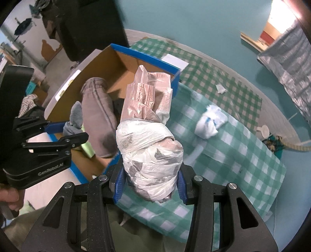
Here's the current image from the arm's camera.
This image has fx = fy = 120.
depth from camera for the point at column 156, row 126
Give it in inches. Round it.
3 inches or so.

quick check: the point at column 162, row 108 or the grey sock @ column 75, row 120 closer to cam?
Should be the point at column 162, row 108.

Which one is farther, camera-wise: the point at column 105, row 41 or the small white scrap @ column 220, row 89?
The point at column 105, row 41 is the more distant one.

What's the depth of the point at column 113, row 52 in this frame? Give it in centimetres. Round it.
Roughly 31 centimetres.

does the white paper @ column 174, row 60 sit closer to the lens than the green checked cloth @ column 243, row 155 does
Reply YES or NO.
NO

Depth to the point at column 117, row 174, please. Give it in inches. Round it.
Roughly 3 inches from the viewpoint.

